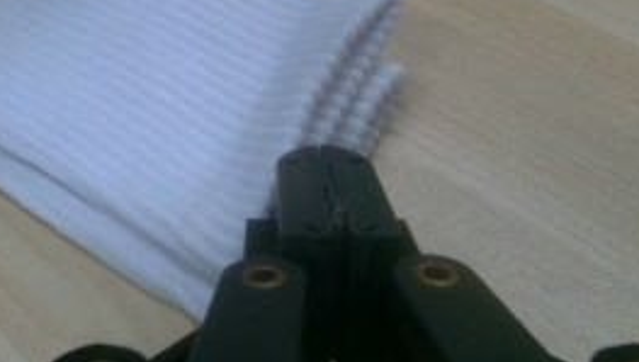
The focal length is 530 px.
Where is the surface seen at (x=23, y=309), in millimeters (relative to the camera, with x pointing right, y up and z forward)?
(-71, -31, 122)

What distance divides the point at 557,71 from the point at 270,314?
100 mm

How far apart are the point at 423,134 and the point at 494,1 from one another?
0.134 ft

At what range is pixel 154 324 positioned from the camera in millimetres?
118

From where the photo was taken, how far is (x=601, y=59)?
0.13 m

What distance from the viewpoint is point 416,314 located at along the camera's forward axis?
0.06 meters

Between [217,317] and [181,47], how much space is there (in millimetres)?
79

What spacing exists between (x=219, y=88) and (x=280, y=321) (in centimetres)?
6.0

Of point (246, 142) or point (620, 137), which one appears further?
point (620, 137)

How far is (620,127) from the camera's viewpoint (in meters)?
0.12

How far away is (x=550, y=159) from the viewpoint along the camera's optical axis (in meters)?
0.12

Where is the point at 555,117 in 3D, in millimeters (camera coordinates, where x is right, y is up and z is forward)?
(53, 15, 125)

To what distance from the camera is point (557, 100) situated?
0.414 feet

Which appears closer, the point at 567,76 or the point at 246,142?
the point at 246,142

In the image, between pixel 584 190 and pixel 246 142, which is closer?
pixel 246 142

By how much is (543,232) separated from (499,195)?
1.1 centimetres

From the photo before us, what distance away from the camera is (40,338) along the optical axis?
120 millimetres

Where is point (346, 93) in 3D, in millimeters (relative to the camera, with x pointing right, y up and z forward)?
(5, 16, 98)

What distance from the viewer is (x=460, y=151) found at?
125 mm

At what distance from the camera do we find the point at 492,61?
0.429 feet

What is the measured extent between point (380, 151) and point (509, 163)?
1.13 inches
